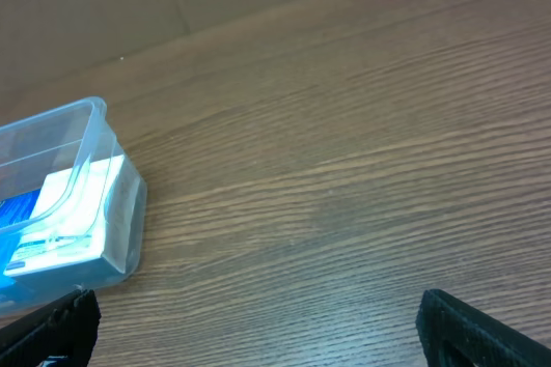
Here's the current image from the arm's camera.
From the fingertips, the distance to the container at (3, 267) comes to 266 mm.
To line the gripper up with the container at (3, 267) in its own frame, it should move 201 mm to the left and 100 mm down.
